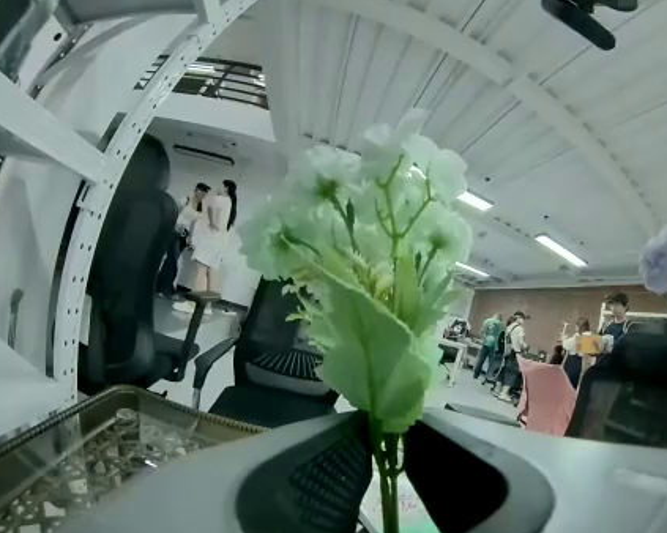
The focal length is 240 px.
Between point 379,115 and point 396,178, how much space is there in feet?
9.226

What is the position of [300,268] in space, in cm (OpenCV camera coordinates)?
(-1.4, 0.1, 10.4)

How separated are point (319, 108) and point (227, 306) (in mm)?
3126

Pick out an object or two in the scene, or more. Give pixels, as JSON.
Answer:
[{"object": "white metal rack", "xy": [89, 150]}]

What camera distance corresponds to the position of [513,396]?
2.559 m

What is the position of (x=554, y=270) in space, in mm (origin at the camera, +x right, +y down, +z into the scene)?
(3987, -36, 3247)

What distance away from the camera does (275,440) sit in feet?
0.223

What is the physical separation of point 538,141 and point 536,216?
147.3 cm

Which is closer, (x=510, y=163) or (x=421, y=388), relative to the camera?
(x=421, y=388)

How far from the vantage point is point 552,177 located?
75.94 inches

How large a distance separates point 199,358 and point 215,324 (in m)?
2.578

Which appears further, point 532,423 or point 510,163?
point 510,163

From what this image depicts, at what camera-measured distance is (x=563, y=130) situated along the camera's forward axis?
4.103 ft

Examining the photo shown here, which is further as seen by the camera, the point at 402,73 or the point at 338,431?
the point at 402,73

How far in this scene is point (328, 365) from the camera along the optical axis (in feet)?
0.314

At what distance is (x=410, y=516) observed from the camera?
0.194 meters

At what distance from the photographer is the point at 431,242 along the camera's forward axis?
9.3 cm

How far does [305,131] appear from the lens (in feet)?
10.088
